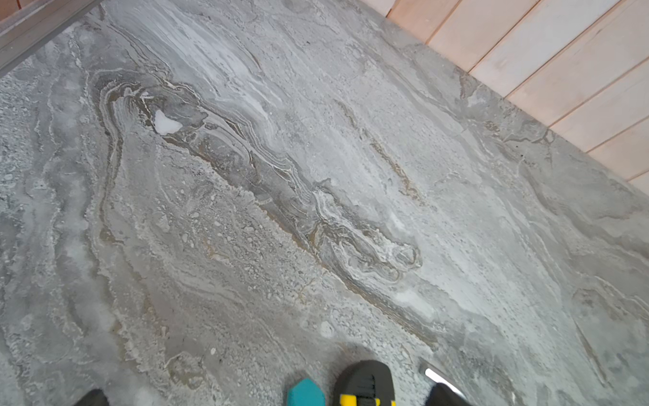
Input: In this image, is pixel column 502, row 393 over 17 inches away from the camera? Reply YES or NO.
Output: NO
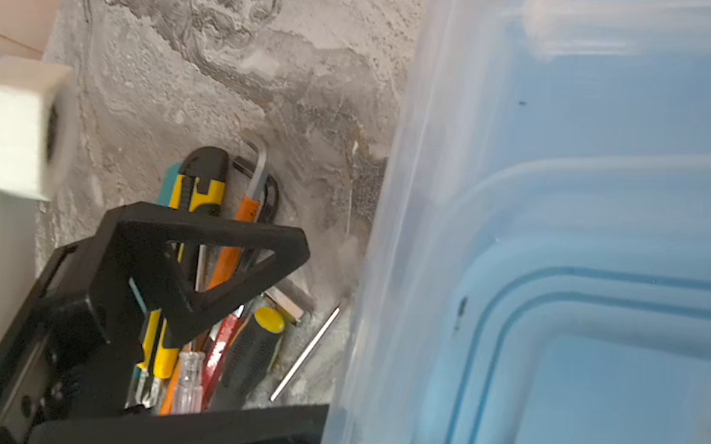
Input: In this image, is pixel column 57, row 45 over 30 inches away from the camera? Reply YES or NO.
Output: NO
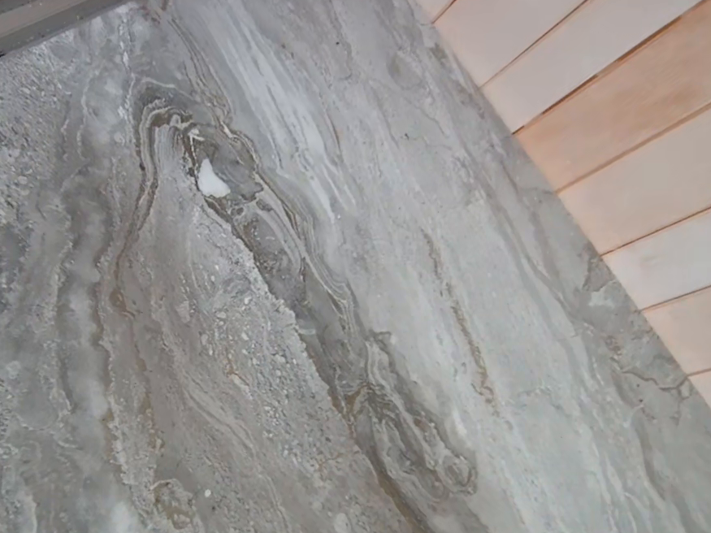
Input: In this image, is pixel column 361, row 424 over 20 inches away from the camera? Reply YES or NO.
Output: NO
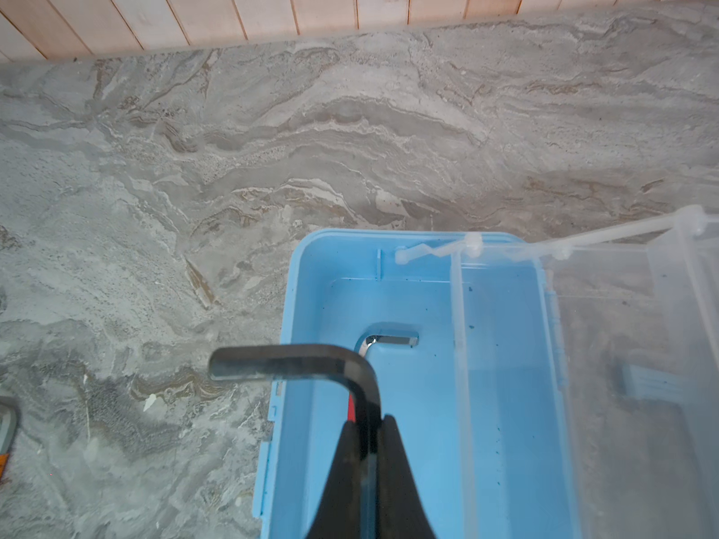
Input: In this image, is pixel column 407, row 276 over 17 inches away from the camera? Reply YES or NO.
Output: NO
